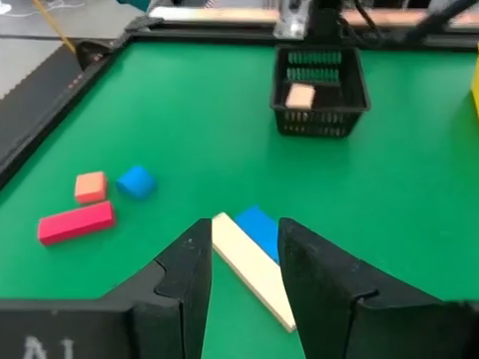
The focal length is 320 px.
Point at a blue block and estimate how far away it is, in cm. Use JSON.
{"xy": [258, 229], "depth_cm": 30.7}
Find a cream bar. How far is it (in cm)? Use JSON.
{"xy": [250, 267], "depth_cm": 27.9}
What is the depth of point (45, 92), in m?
2.319
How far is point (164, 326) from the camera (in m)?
0.046
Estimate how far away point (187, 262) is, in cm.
7.4
